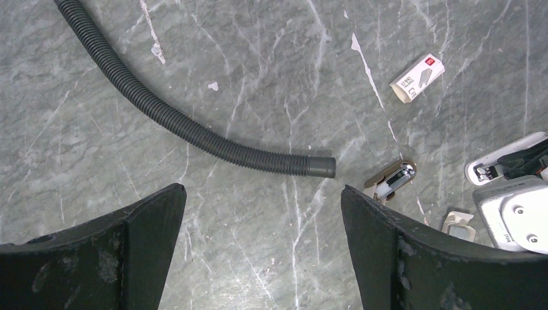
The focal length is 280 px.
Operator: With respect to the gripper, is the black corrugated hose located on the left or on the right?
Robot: Right for the black corrugated hose.
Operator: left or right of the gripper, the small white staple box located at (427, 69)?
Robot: Going by the photo, right.
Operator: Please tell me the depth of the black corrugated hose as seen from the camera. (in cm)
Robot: I'd say 31.5 centimeters.
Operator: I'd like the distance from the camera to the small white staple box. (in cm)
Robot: It's roughly 31.7 centimeters from the lens.
